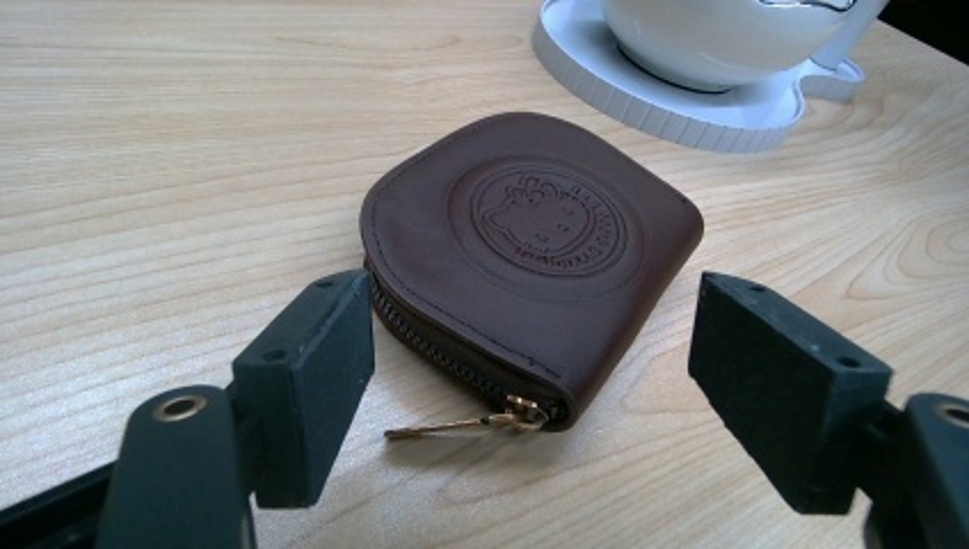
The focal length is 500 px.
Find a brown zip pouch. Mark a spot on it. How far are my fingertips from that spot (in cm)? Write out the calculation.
Where the fingertips would meet: pixel (527, 307), depth ≈ 11.4 cm
Brown zip pouch: pixel (533, 239), depth ≈ 14.6 cm
Ahead = object depth - fingertip depth = 14.6 - 11.4 = 3.2 cm
Right of the fingertips ≈ 0.5 cm
Down from the fingertips ≈ -1.8 cm
Total distance = sqrt(ahead^2 + right^2 + down^2) = sqrt(3.2^2 + 0.5^2 + (-1.8)^2) = 3.7 cm
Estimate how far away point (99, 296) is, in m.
0.132
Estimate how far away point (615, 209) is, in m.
0.163
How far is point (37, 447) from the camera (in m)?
0.107
